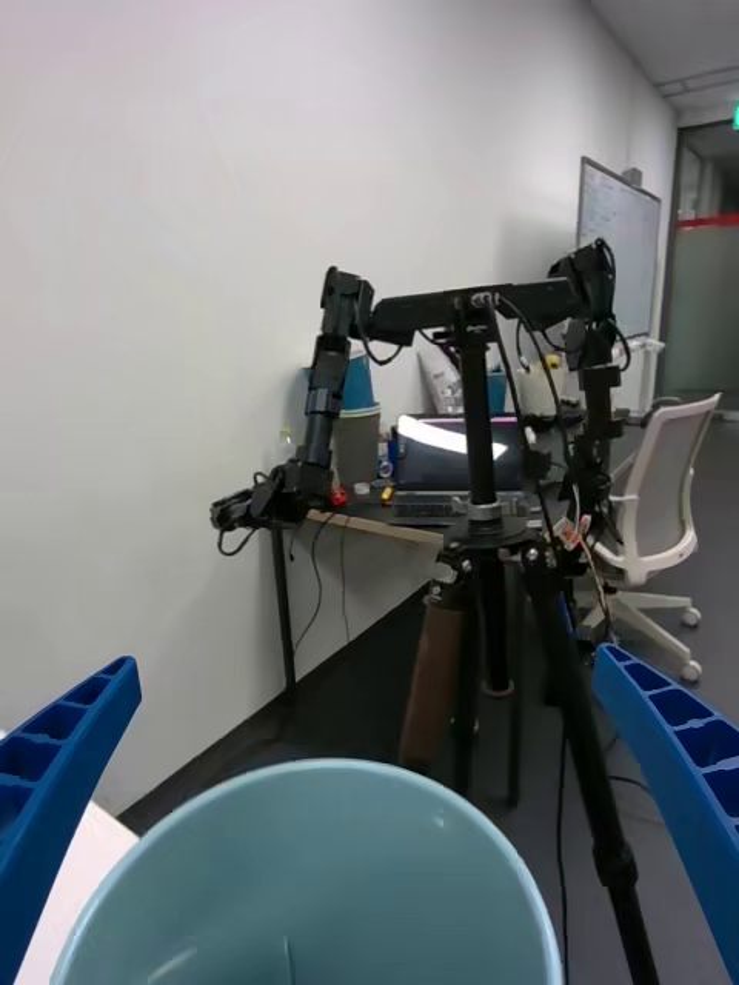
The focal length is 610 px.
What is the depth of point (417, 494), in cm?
168.3
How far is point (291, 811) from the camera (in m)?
0.272
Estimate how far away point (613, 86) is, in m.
3.822
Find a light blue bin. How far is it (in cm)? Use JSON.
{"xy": [308, 878], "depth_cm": 26.9}
